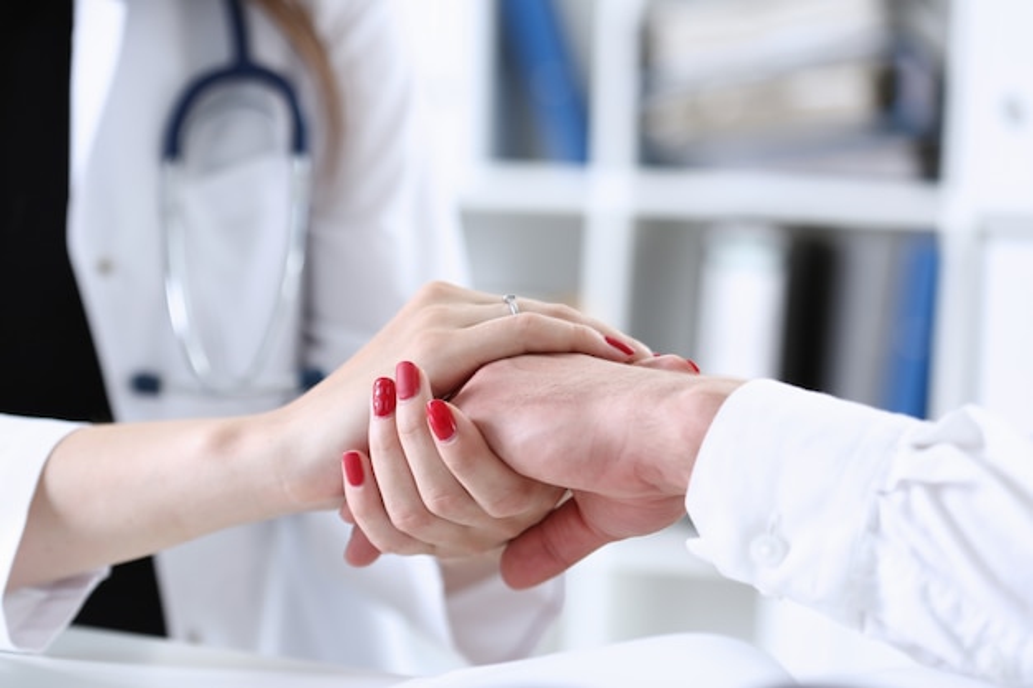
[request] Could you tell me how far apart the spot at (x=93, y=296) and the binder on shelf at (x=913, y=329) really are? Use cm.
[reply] It's about 128 centimeters.
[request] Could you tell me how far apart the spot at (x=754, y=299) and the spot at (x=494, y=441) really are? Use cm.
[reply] It's about 133 centimeters.
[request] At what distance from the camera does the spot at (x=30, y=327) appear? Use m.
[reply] Roughly 2.01 meters from the viewpoint.
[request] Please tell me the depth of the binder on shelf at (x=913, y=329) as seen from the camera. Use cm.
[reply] About 282 centimeters from the camera.
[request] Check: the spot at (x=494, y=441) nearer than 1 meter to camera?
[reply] No.
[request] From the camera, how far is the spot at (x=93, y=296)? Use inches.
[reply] Its depth is about 78 inches.
